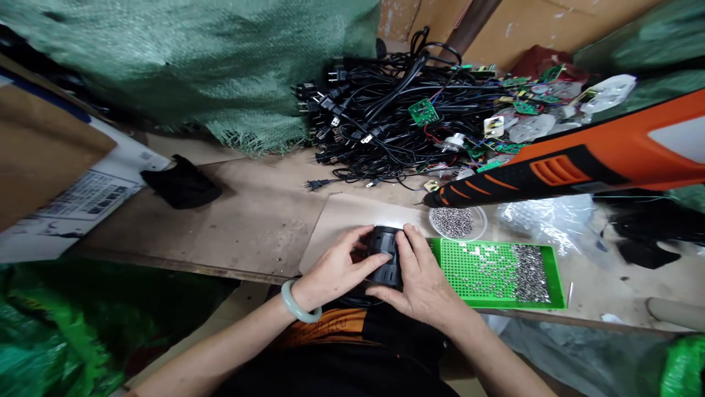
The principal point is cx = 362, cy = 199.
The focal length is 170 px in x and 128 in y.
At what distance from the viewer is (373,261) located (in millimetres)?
247

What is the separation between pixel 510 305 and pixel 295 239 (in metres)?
0.447

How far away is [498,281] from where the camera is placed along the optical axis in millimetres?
348

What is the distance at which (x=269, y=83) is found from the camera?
253 millimetres

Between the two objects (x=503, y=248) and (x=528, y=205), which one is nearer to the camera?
(x=528, y=205)

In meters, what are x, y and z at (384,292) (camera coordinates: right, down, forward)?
(0.030, 0.169, 0.238)

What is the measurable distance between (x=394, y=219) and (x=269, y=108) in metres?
0.342

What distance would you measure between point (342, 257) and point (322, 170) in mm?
238

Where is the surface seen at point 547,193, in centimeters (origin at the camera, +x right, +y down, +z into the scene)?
(10.0, -0.4, 9.5)

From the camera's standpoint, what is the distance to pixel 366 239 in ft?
1.039

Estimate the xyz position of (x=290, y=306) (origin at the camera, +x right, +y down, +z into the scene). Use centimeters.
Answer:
(-8.5, 16.8, 20.6)

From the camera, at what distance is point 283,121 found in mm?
303

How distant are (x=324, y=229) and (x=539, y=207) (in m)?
0.403

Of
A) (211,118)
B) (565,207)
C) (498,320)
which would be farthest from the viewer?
(498,320)

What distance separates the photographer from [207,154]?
35.5 centimetres

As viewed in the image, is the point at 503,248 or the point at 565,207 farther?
the point at 503,248

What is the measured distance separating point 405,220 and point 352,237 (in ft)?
0.478

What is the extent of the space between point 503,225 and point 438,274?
0.236m

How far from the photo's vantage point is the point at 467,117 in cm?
34.3

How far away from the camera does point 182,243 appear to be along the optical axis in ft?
0.988

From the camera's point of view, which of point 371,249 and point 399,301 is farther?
point 371,249

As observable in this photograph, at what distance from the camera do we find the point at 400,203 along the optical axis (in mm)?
374

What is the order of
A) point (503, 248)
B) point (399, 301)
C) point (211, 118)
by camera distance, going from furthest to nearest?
1. point (503, 248)
2. point (211, 118)
3. point (399, 301)
